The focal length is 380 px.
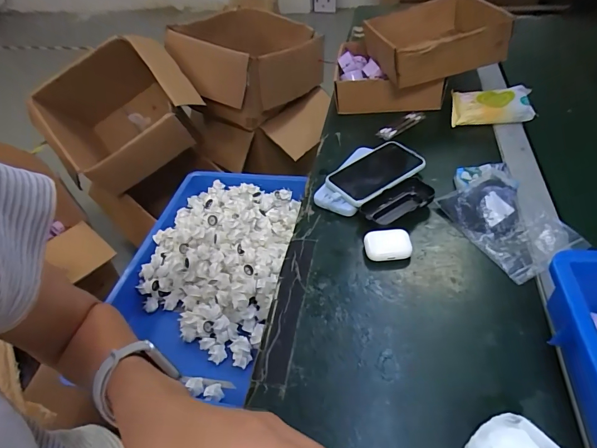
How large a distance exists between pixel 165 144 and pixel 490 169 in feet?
3.43

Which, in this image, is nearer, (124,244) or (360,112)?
(360,112)

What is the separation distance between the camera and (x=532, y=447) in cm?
28.1

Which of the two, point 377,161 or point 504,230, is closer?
point 504,230

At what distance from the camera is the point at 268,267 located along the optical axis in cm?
73.3

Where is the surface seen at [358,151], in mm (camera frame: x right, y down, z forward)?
(102, -122, 633)

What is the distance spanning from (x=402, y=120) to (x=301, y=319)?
45.0 cm

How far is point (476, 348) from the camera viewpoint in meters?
0.40

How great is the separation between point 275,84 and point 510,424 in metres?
1.23

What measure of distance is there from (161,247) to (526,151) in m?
0.72

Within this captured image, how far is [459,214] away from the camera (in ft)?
1.71

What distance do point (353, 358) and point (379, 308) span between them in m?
0.07

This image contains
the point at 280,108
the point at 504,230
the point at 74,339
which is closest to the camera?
the point at 74,339

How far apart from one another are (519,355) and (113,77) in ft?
5.01

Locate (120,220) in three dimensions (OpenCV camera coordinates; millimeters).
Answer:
(-629, -13, 1330)

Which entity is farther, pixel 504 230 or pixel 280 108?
pixel 280 108

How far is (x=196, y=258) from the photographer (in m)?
0.76

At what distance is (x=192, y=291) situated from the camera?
0.75 metres

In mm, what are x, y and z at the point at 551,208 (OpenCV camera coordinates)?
(342, -21, 509)

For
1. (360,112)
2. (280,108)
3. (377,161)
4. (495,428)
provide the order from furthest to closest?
(280,108), (360,112), (377,161), (495,428)

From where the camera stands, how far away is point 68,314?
364 millimetres

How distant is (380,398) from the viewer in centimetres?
37.0

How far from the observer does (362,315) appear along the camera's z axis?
0.44 meters
